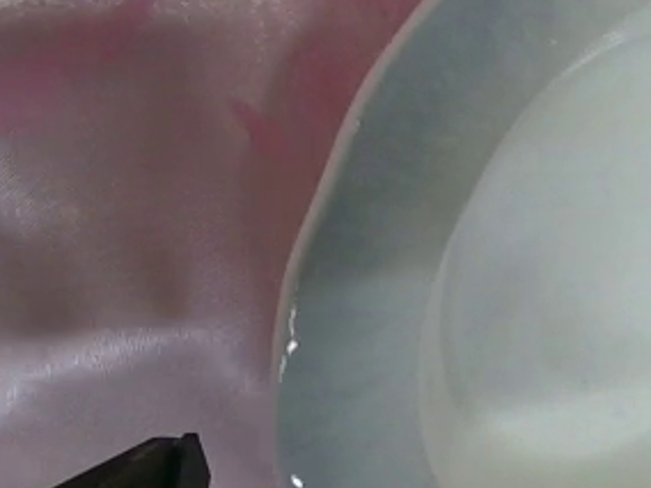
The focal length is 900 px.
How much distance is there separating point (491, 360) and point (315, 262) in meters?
0.083

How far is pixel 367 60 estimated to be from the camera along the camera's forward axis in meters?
0.174

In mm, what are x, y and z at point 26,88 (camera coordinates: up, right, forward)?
(24, -46, 155)

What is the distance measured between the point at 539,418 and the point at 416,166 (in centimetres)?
10.3

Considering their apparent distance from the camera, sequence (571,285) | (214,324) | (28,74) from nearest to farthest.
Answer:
(28,74), (214,324), (571,285)

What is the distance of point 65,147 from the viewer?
0.160m

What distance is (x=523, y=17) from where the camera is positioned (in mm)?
149

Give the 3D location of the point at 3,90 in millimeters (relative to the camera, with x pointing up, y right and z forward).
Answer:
(23, -49, 154)

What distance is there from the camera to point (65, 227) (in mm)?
165

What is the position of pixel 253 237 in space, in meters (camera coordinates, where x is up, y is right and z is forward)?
(0.001, -0.013, 0.179)

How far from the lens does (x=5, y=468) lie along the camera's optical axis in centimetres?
17.8

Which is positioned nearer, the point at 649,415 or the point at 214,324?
the point at 214,324

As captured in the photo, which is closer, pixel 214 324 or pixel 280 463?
pixel 280 463

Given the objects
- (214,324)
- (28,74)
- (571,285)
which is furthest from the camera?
(571,285)

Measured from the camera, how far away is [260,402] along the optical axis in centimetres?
19.4

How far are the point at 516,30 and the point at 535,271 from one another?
0.240 feet

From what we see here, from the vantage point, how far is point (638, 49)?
193 mm

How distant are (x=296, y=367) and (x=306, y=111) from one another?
0.050 m

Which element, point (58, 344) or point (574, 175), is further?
point (574, 175)

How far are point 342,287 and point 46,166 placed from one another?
0.173 ft

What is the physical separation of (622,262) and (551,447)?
53 millimetres

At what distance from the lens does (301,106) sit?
0.172m

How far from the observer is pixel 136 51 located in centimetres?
15.9
